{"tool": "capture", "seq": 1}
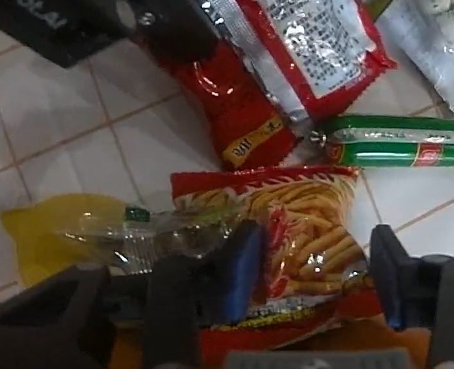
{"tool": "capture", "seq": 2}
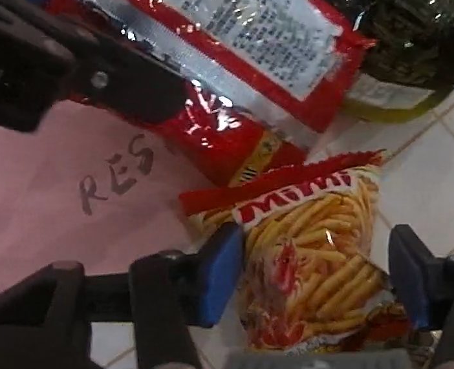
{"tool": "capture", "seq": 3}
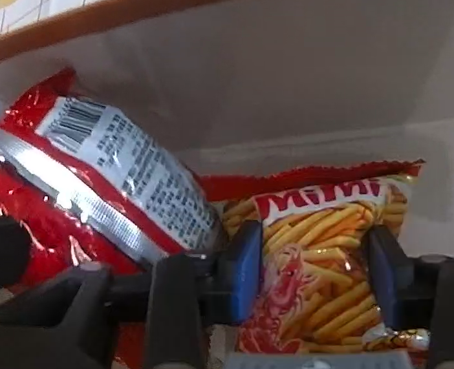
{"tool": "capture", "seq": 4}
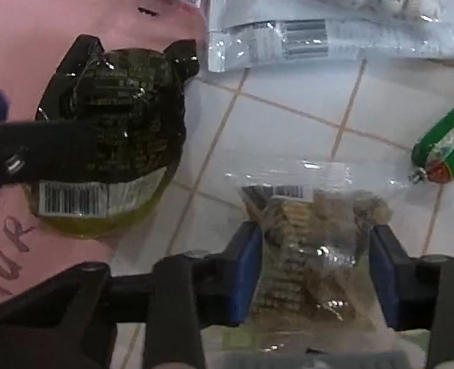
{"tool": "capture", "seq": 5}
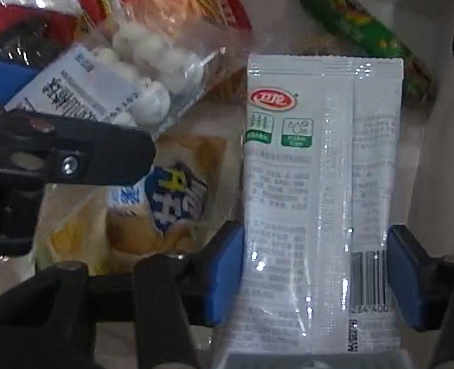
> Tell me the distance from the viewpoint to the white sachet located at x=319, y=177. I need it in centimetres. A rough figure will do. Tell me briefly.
Approximately 14 centimetres.
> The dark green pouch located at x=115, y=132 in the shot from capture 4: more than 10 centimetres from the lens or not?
Yes
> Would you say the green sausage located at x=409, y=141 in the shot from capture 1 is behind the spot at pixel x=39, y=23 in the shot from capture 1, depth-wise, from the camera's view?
Yes
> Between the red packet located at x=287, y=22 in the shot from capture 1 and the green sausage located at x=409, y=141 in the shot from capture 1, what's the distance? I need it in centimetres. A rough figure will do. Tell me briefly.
About 8 centimetres apart.
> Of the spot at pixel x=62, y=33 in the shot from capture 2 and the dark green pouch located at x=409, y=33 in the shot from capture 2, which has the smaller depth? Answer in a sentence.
The spot at pixel x=62, y=33 in the shot from capture 2 is closer.
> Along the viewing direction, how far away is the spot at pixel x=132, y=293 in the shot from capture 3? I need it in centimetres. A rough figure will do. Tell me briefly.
9 centimetres, roughly.
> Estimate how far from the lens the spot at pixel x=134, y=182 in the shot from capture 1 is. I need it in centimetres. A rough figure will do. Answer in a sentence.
That's 21 centimetres.
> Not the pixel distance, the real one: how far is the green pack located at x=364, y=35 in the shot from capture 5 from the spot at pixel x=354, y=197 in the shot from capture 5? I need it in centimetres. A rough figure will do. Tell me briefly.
roughly 12 centimetres
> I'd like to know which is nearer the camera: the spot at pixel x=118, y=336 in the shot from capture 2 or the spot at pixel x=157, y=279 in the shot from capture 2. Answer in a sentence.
The spot at pixel x=157, y=279 in the shot from capture 2 is nearer.
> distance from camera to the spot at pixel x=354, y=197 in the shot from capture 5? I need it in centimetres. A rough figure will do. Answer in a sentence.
The camera is 14 centimetres from the spot at pixel x=354, y=197 in the shot from capture 5.
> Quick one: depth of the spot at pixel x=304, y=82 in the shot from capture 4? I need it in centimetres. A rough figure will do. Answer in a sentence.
I'd say 21 centimetres.
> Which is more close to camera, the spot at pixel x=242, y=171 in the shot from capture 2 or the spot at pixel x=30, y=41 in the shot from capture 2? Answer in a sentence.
The spot at pixel x=30, y=41 in the shot from capture 2 is in front.
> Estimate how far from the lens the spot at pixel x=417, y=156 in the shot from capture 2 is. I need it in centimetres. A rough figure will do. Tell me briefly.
20 centimetres.
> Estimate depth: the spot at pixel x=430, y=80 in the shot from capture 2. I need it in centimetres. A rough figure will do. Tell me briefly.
About 18 centimetres from the camera.
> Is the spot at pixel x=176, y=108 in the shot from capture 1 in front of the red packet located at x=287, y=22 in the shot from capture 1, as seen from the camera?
No
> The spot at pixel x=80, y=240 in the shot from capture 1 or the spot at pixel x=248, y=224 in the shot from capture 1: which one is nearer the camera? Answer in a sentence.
The spot at pixel x=248, y=224 in the shot from capture 1 sits closer.
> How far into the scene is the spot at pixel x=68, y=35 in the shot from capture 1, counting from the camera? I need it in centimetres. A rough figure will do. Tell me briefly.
Depth: 9 centimetres.
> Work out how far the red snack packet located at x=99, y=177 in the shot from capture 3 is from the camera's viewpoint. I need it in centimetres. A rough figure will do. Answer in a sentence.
It's roughly 13 centimetres from the lens.
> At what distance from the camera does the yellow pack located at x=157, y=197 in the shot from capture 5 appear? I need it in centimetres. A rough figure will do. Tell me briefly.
Depth: 20 centimetres.
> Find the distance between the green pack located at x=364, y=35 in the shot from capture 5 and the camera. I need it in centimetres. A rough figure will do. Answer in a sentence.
Its depth is about 23 centimetres.
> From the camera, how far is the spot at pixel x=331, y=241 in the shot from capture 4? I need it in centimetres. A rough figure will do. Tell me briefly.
13 centimetres, roughly.
